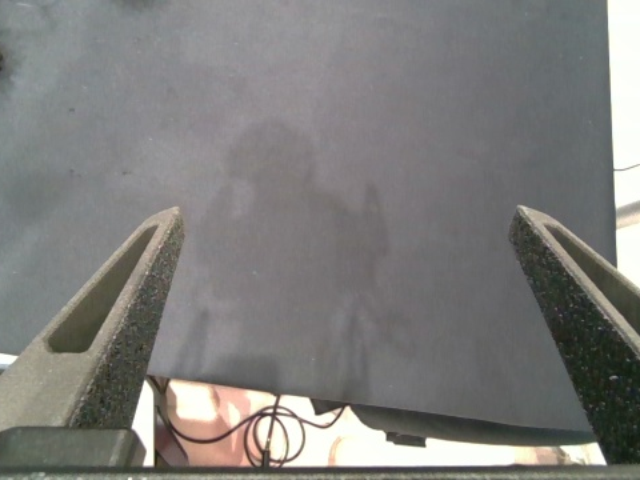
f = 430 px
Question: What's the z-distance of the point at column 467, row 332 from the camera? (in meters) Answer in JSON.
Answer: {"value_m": 0.314}

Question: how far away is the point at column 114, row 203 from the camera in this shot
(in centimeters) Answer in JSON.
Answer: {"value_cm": 28.0}

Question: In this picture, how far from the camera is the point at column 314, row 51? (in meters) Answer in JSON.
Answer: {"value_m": 0.338}

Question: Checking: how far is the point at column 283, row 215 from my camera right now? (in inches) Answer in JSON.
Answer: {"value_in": 12.0}

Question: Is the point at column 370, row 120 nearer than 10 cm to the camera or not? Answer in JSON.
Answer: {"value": false}

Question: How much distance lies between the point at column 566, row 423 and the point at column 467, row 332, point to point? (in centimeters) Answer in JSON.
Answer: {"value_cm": 9.6}

